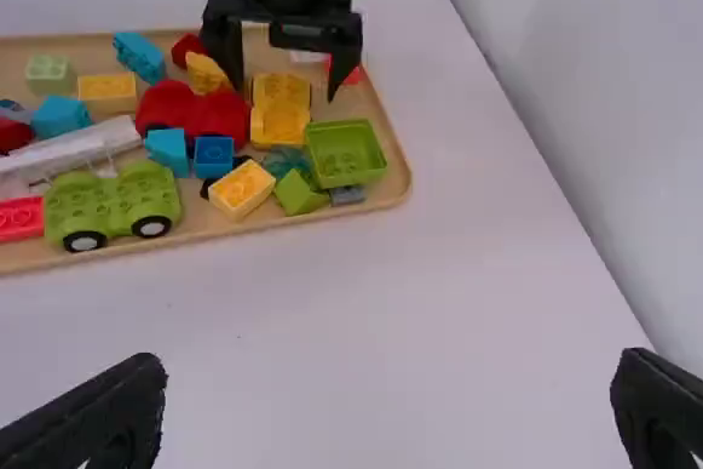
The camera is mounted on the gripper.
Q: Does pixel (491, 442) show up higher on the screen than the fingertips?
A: No.
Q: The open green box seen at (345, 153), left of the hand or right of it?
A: Looks like left.
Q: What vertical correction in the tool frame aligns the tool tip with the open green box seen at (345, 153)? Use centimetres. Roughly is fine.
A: In the gripper's frame, the vertical correction needed to align with the open green box seen at (345, 153) is 8 centimetres down.
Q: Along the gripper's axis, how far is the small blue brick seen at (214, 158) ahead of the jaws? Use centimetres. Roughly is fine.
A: Around 32 centimetres forward.
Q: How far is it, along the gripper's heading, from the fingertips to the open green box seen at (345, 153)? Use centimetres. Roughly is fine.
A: Estimated 35 centimetres.
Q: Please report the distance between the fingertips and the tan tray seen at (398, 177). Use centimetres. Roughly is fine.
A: Looks like 39 centimetres.
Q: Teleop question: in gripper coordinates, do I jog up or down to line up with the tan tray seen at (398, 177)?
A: To aim directly at the tan tray seen at (398, 177), the end effector must shift, in its own frame, down.
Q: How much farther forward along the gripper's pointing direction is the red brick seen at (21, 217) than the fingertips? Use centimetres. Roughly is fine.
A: Close to 25 centimetres.
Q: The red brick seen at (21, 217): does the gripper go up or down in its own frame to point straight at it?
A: In the gripper frame, pointing straight at the red brick seen at (21, 217) requires the gripper to move down.
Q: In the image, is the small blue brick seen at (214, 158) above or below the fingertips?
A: In the image, the small blue brick seen at (214, 158) is above the fingertips.
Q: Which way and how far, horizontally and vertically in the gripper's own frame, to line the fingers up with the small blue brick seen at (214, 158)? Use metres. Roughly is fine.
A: The gripper should go 0.16 metres left and 0.07 metres down.
